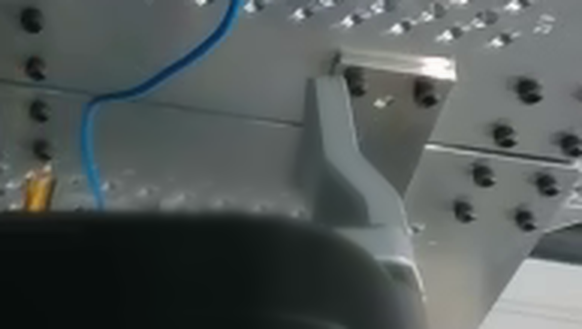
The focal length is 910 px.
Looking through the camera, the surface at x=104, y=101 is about 419 mm away.
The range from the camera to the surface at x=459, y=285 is 525 mm.
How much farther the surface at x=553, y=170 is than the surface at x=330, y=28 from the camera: 64 mm.
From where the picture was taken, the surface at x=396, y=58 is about 389 mm away.
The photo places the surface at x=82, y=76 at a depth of 406 mm.
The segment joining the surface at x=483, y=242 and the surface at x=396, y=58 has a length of 144 mm.
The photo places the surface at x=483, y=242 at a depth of 491 mm.
